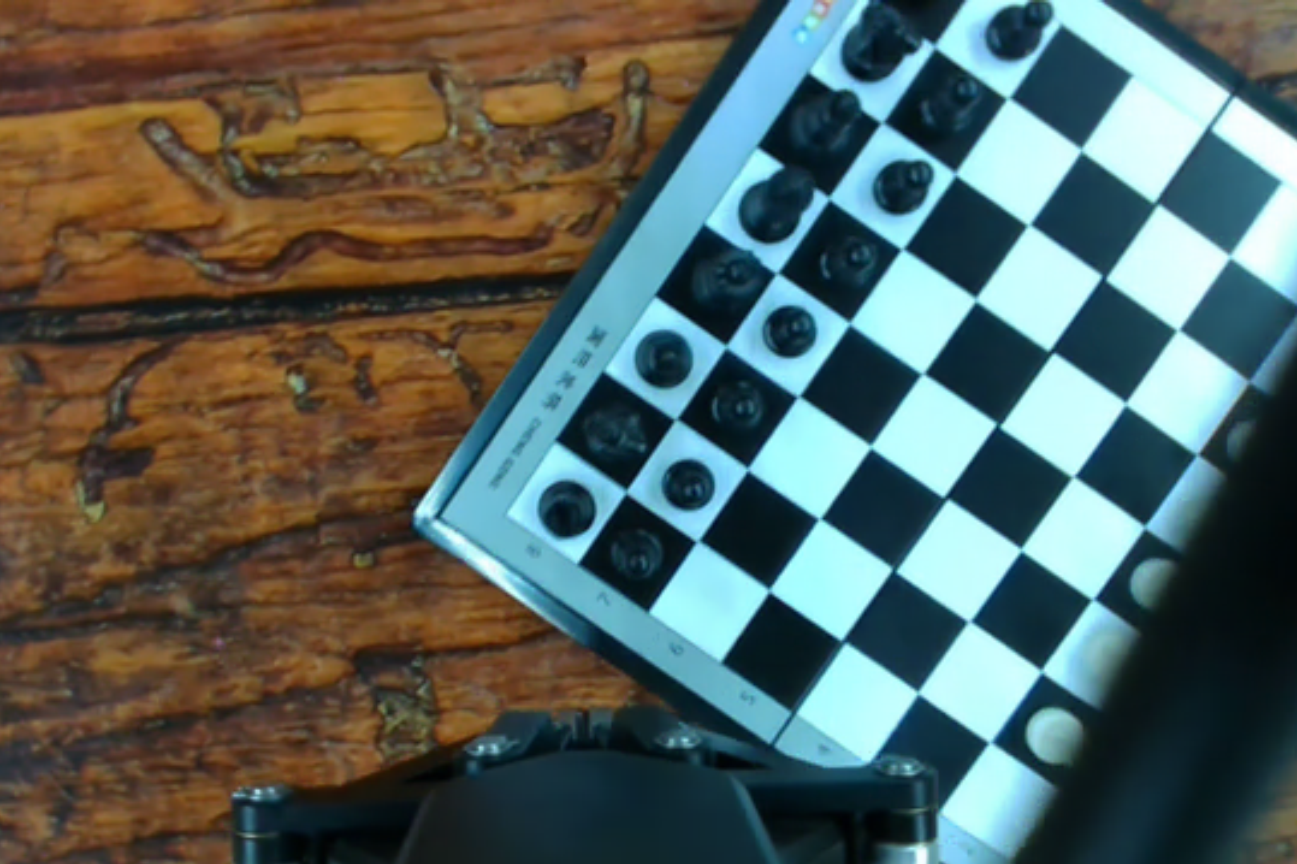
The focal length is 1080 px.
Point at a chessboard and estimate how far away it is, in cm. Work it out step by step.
Pixel: (857, 441)
Endpoints: (643, 185), (1189, 532)
Span in the image = sqrt((1189 - 643)^2 + (532 - 185)^2) = 647 px
True span ≈ 16.5 cm
Distance from the camera = focal length * true span / span in the image = 1080 * 16.5 / 647 = 27.5 cm
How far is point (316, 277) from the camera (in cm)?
29.2
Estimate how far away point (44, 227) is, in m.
0.292
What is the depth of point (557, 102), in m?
0.289
